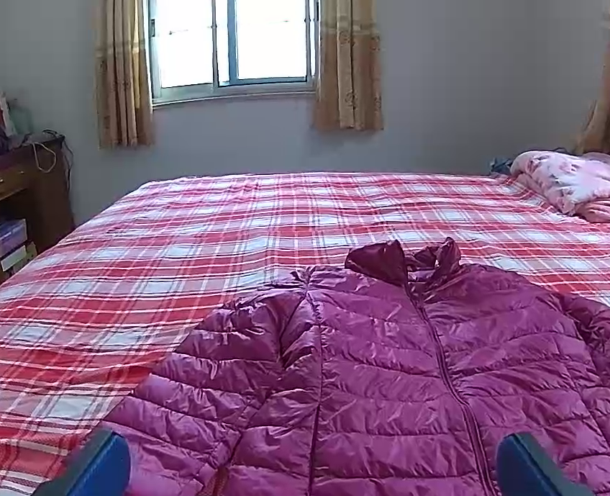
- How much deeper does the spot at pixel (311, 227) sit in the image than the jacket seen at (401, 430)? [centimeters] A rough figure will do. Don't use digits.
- sixty-two centimetres
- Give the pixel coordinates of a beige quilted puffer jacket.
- not in frame
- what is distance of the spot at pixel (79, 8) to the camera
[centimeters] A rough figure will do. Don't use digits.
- two hundred five centimetres
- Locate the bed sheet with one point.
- (178, 272)
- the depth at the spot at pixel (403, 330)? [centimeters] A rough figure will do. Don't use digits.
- fifty-two centimetres
